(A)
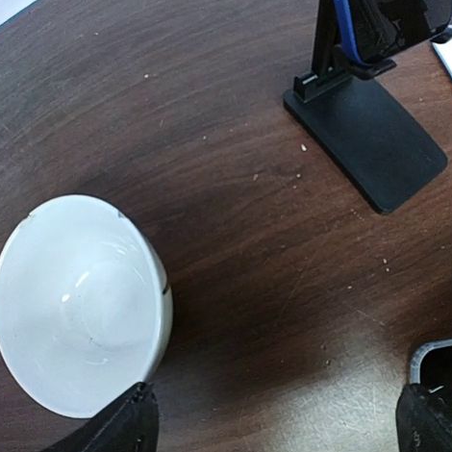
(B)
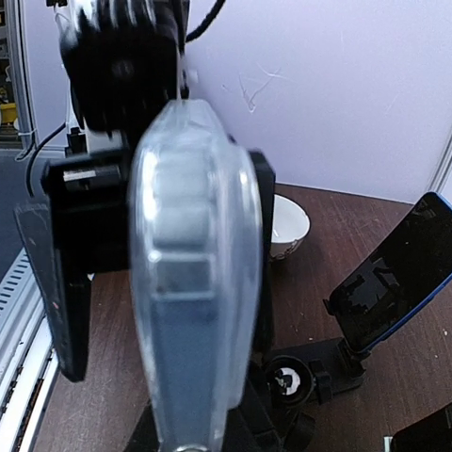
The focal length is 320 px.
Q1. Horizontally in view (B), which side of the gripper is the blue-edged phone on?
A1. right

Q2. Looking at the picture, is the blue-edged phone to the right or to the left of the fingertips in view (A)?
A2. right

